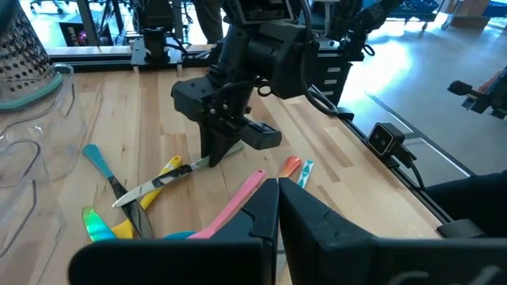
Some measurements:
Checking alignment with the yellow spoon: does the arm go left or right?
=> For the yellow spoon, it's left.
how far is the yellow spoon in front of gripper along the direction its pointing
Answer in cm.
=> It's 14.5 centimeters.
